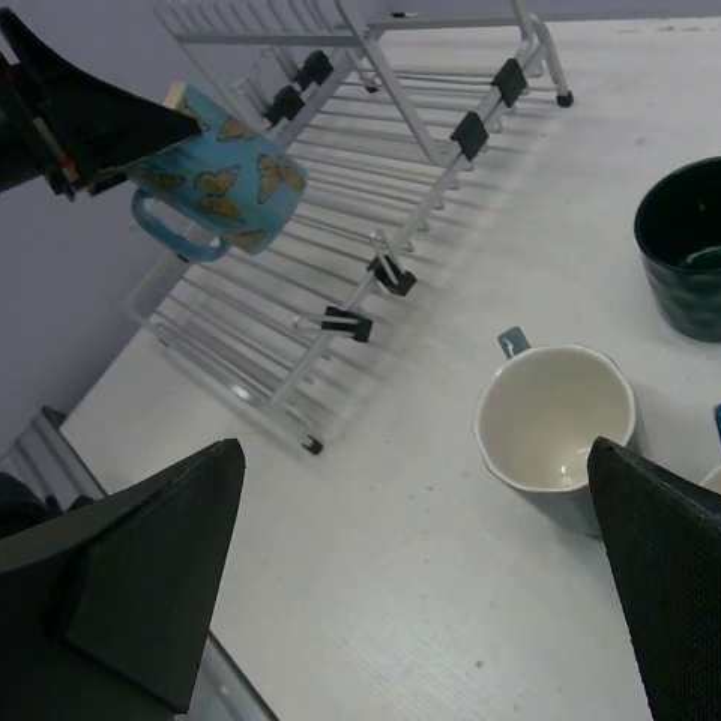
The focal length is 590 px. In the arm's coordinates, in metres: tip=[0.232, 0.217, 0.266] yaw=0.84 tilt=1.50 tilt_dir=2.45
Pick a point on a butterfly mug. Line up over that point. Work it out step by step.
Butterfly mug: at (227, 179)
Going straight down, the gripper lands at: (615, 629)
Gap right in the picture ~ -0.191 m
Gap up in the picture ~ 0.294 m
Picture right, in the arm's axes = (cos(yaw), sin(yaw)) = (cos(0.84), sin(0.84)) = (0.667, 0.745)
Picture up, in the arm's axes = (-sin(yaw), cos(yaw)) = (-0.745, 0.667)
Move = gap right * picture right + gap up * picture up = -0.191 * (0.667, 0.745) + 0.294 * (-0.745, 0.667) = (-0.346, 0.054) m
Target = tip + move = (0.232, 0.217) + (-0.346, 0.054) = (-0.114, 0.271) m
Length of the move = sqrt((-0.346)**2 + 0.054**2) = 0.350 m
Lined up before the move (within 0.02 m)? 0.350 >= 0.02, so no
